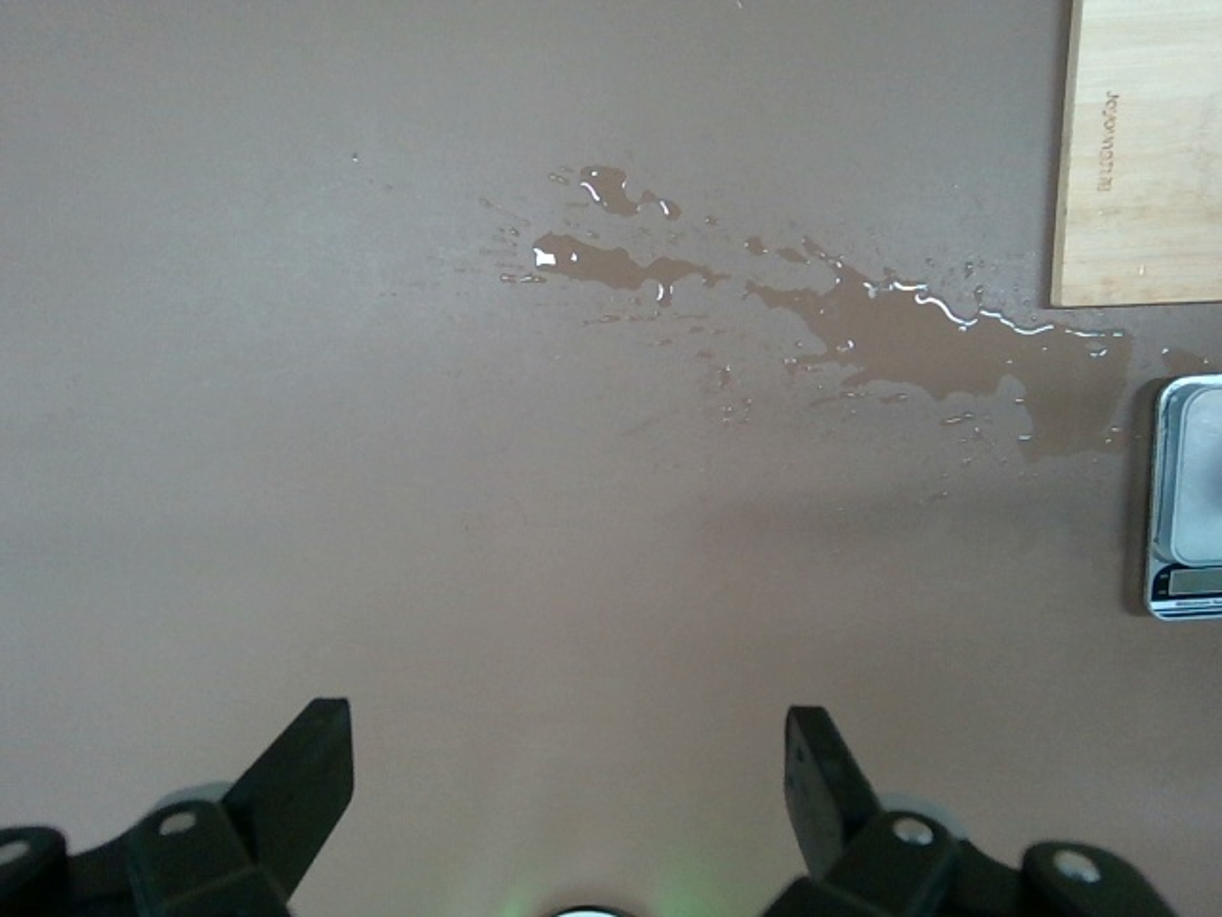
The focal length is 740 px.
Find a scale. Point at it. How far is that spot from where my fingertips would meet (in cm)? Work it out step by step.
Where the fingertips would meet: at (570, 746), depth ≈ 16.4 cm
Scale: at (1186, 482), depth ≈ 57.3 cm
Ahead = object depth - fingertip depth = 57.3 - 16.4 = 40.9 cm
Right of the fingertips ≈ 45.5 cm
Down from the fingertips ≈ -5.0 cm
Straight-line distance = sqrt(ahead^2 + right^2 + down^2) = sqrt(40.9^2 + 45.5^2 + (-5.0)^2) = 61.4 cm
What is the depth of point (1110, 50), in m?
0.541
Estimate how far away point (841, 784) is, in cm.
11.9
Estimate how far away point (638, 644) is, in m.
0.650
